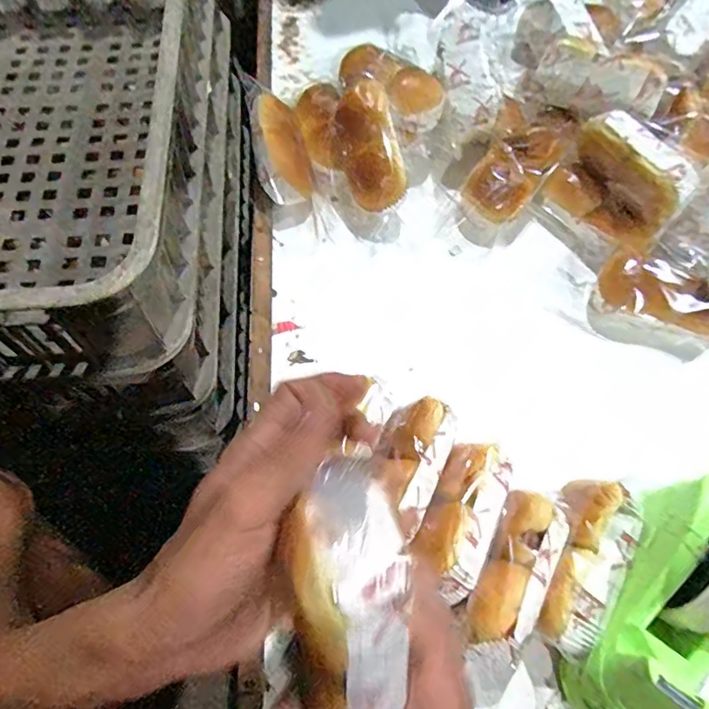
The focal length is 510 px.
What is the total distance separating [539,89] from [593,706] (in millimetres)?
618

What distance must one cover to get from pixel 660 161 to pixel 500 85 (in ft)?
0.692

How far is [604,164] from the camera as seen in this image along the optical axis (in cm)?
60.0

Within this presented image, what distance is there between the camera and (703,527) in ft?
1.182

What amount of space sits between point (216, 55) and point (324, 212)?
0.243 m

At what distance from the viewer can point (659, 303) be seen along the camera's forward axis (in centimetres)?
54.3

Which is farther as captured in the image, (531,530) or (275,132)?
(275,132)

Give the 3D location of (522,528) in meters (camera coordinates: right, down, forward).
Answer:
(0.130, 0.136, 0.392)

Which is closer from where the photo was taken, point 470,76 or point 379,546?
point 379,546

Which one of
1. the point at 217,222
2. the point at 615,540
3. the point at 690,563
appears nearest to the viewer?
the point at 690,563

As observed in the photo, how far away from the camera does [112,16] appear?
539mm

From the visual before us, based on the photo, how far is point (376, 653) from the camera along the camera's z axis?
18.8 centimetres

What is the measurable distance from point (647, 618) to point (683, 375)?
29.2 centimetres

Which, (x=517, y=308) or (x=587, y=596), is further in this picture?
(x=517, y=308)

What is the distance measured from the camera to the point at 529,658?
0.400 metres

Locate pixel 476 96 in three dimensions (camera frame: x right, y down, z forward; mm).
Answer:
(135, -287, 599)

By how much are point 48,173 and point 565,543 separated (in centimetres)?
53.5

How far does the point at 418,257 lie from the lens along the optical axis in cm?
61.3

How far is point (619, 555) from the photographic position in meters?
0.390

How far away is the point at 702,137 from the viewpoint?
0.564 m

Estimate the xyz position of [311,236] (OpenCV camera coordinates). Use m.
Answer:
(-0.050, -0.136, 0.607)

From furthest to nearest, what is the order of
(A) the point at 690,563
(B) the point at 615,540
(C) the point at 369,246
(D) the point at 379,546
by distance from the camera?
(C) the point at 369,246
(B) the point at 615,540
(A) the point at 690,563
(D) the point at 379,546

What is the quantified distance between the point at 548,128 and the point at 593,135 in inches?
2.01
